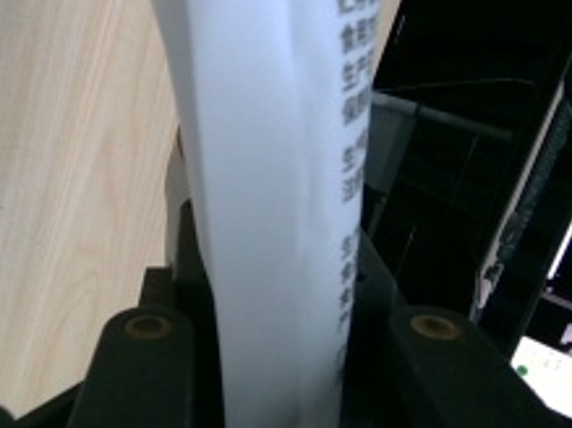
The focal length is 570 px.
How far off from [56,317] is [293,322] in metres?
0.24

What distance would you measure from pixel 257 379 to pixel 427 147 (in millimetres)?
1742

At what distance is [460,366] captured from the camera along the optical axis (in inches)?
2.73

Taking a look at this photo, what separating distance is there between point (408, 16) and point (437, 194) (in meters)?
0.61

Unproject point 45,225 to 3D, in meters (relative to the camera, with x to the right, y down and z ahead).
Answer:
(-0.111, 0.005, 0.250)

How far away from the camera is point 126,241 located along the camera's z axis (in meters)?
0.31

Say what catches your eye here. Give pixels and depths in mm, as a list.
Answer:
- pouch [272,152]: 62 mm

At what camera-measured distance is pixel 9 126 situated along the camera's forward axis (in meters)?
0.21

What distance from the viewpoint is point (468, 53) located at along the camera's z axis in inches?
73.49

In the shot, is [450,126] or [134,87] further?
[450,126]

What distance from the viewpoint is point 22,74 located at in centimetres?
20.9

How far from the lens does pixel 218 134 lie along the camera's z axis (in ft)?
0.20

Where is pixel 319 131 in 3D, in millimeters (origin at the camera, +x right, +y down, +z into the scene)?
(3, -9, 63)

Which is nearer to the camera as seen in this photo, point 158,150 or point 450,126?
point 158,150

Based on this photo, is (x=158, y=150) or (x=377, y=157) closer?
(x=158, y=150)

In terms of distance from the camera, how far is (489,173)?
1701 millimetres

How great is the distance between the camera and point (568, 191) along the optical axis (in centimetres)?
158.8

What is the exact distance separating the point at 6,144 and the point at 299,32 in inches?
7.68
